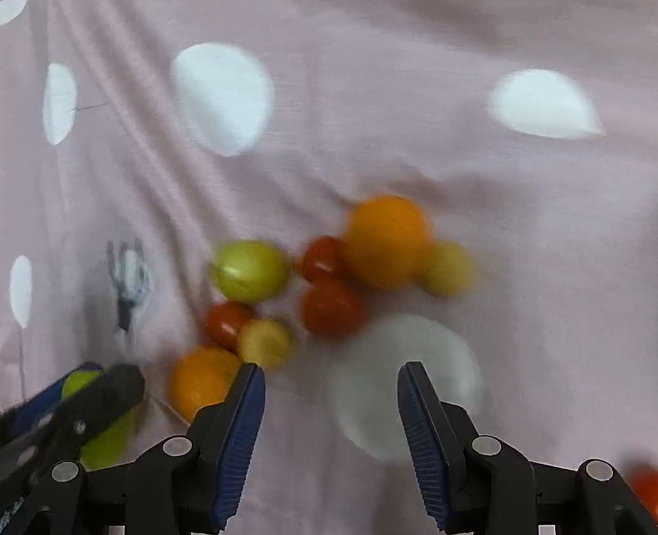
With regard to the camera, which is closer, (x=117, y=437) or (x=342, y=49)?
(x=117, y=437)

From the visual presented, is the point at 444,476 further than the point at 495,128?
No

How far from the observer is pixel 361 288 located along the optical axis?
7.92 inches

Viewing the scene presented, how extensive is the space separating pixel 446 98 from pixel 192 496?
0.211 m

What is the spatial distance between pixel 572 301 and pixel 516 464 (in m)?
0.114

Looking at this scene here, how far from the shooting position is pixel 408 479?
5.81 inches

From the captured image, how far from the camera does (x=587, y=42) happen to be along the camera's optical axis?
16.4 cm

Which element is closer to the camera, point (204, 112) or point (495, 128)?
point (495, 128)

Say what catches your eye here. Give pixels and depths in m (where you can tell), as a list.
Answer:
- mango [104, 440]: 0.127 m
- lone red tomato [657, 494]
- yellow-green fruit [250, 271]: 0.194 m

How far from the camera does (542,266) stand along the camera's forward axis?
0.166m

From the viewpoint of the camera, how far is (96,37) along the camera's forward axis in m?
0.192

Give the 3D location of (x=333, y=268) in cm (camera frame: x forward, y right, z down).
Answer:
(19.1, 0.2, 0.0)

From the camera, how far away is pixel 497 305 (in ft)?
0.559

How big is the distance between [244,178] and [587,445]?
21.5 centimetres

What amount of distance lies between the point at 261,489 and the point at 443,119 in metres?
0.208

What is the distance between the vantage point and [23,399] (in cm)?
26.7

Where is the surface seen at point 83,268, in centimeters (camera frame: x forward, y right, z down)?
(24.7, -17.9, 0.0)

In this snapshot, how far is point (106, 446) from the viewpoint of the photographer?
0.128m
